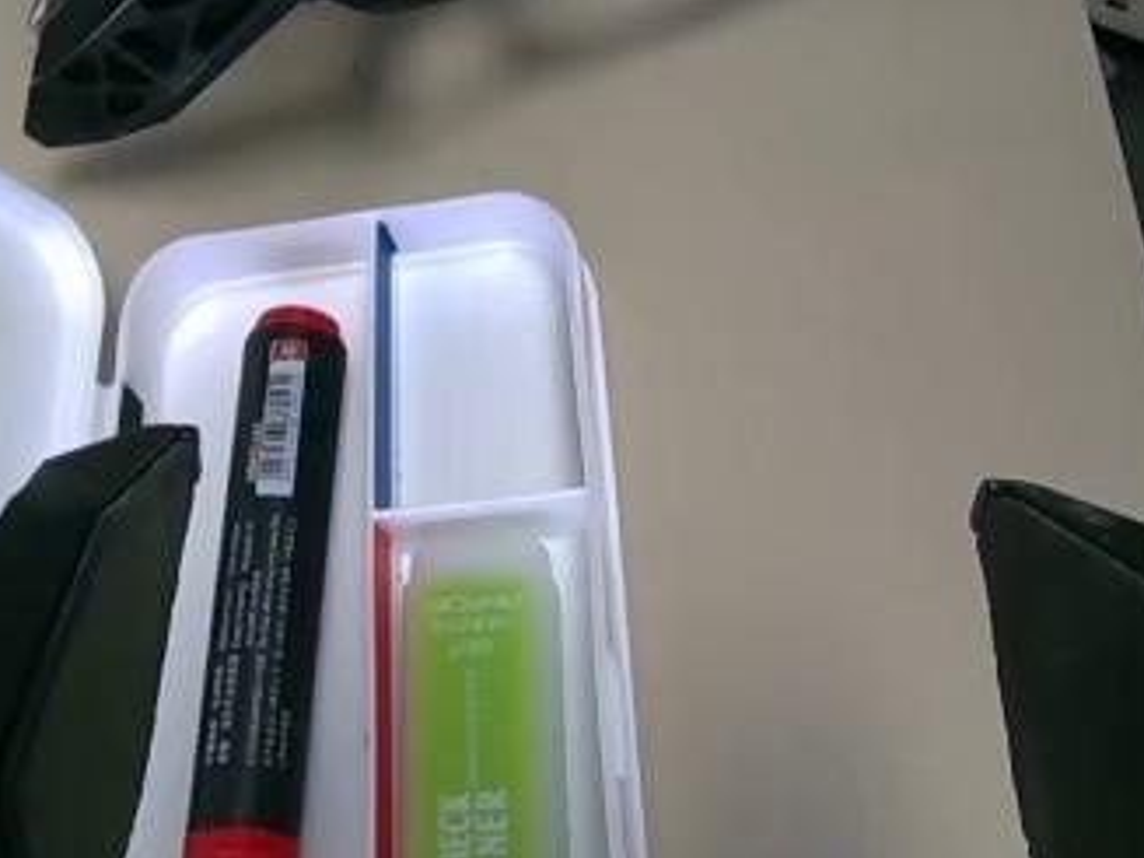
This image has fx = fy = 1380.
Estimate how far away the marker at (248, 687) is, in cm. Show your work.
Physical size ≈ 1.6 cm
Edges: (208, 683), (309, 693)
Size in pixels = √((309 - 208)² + (693 - 683)²) = 101 px
Distance = focal length · physical size / size in pixels = 1380 · 1.6 / 101 = 21.9 cm
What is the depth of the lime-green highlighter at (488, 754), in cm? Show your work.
Physical size ≈ 2.5 cm
Edges: (395, 757), (560, 753)
Size in pixels = √((560 - 395)² + (757 - 753)²) = 165 px
Distance = focal length · physical size / size in pixels = 1380 · 2.5 / 165 = 20.9 cm
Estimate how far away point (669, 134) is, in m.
0.265
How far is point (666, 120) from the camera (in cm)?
26.7
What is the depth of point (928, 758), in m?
0.206
